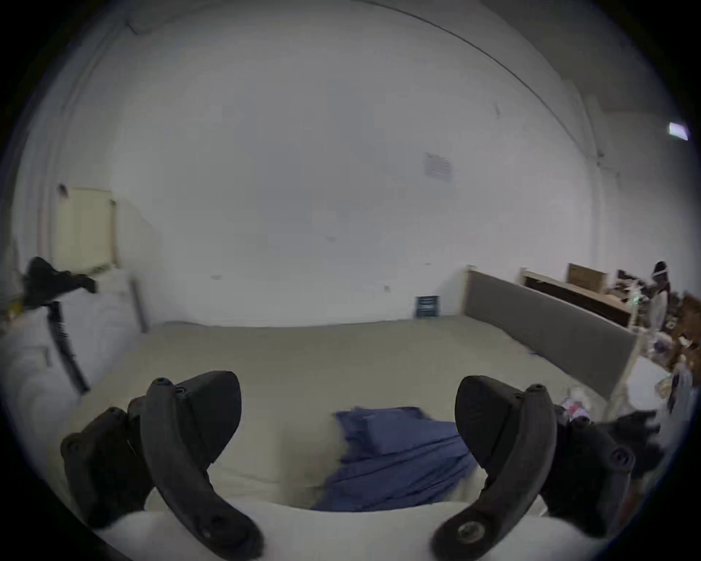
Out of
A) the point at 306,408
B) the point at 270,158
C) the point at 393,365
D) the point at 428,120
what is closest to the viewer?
the point at 306,408

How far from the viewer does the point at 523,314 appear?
814 mm

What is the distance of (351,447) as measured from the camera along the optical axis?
0.399 m

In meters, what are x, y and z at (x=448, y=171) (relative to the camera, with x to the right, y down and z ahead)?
(0.637, -0.724, 1.138)

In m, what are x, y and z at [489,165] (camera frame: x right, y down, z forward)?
(1.061, -0.884, 1.190)

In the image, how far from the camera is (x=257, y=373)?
67.0 cm

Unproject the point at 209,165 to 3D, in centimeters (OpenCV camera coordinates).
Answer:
(-76.6, -62.4, 83.2)

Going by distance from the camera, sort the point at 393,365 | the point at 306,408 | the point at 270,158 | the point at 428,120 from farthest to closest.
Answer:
the point at 428,120, the point at 270,158, the point at 393,365, the point at 306,408

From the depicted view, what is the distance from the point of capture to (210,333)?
90.3 cm

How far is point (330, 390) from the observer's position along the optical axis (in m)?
0.619

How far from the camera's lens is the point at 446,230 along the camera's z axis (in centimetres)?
122.8

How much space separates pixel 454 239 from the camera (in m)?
1.255

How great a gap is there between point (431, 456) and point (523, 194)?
203.9 cm

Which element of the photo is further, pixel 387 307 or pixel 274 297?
pixel 387 307

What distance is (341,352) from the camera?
0.861 meters

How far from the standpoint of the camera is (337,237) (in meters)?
1.089

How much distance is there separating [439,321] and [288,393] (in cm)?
99.2

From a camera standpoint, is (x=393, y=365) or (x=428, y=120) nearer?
(x=393, y=365)

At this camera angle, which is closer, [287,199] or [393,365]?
[393,365]

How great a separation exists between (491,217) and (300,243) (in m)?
1.382

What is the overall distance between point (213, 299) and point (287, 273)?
0.468 metres

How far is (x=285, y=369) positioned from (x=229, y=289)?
0.590 metres

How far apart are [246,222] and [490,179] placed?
1.694m
